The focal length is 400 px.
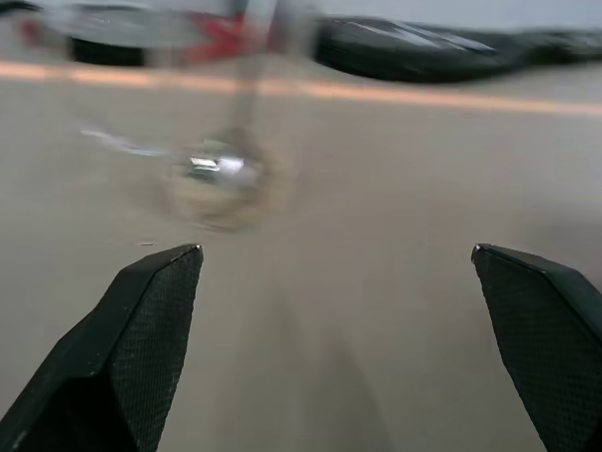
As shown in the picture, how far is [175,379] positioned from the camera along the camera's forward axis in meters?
0.08

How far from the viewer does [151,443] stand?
0.218 ft

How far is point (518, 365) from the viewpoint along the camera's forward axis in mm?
81

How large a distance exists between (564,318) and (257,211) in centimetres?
14.5

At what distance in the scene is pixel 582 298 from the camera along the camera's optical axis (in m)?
0.07

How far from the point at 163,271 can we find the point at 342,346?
69mm

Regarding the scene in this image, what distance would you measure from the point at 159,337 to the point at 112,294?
0.46 inches

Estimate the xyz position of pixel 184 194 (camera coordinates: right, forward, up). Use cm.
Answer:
(-5.8, 19.6, 1.6)

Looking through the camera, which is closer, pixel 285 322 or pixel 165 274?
pixel 165 274

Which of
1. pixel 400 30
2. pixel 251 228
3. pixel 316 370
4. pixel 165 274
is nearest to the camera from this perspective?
pixel 165 274

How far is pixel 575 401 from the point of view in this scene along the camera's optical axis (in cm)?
6.5

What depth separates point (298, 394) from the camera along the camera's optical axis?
4.22 inches

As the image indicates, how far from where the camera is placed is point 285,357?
11.7 centimetres

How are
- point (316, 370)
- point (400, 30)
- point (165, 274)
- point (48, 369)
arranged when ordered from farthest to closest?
point (400, 30) → point (316, 370) → point (165, 274) → point (48, 369)

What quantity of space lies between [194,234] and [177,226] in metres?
0.01

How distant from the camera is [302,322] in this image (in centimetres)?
13.1

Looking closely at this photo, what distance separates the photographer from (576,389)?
6.5 centimetres

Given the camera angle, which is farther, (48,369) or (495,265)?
(495,265)

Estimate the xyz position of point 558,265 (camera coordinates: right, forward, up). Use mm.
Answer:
(51, 78, -8)

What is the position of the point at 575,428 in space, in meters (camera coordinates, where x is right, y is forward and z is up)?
(0.046, 0.065, -0.034)

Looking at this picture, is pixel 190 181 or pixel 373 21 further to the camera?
pixel 373 21

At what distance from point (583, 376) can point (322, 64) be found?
16.76 inches
